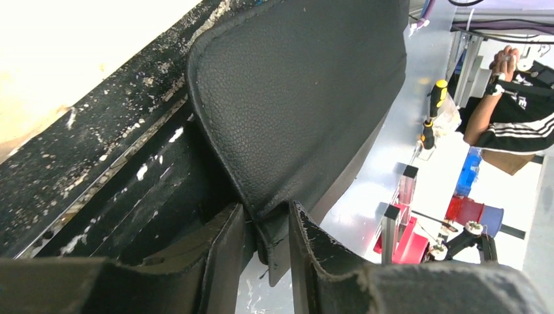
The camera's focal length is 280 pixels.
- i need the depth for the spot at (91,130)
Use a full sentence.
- In camera coordinates, the spot at (91,130) has a depth of 9 cm.
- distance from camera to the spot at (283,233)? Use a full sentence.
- Relative to the camera, the spot at (283,233) sits at a depth of 16 cm.
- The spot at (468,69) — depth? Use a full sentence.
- The spot at (468,69) has a depth from the camera of 109 cm.
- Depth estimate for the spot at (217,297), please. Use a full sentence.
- The camera is separated from the spot at (217,297) by 8 cm.
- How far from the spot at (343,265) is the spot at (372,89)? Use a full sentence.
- The Euclidean distance from the spot at (372,89) to the spot at (343,265) measures 18 cm.
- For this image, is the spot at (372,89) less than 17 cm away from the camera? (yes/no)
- No
